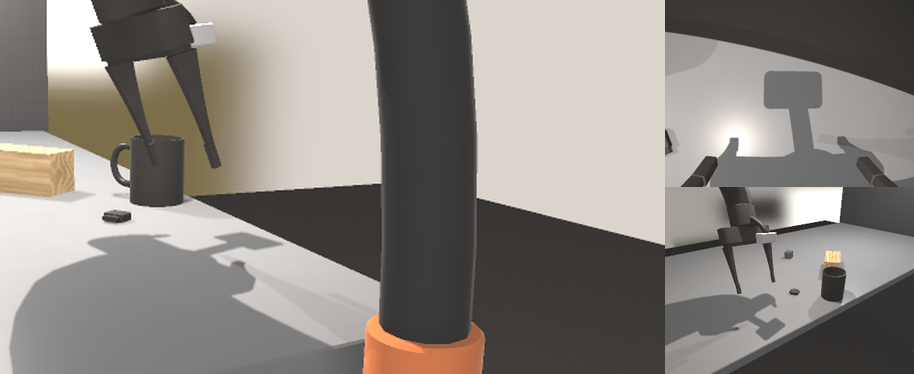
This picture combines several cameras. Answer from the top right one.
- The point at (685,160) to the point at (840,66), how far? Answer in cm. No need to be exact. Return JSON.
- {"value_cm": 127}
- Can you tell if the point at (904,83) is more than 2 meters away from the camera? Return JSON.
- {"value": false}
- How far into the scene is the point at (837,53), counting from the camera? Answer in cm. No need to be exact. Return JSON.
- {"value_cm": 132}
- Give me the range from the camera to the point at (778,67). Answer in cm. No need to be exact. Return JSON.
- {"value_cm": 23}
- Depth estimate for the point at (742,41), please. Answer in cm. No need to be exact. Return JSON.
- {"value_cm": 119}
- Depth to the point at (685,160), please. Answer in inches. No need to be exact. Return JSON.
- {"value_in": 7}
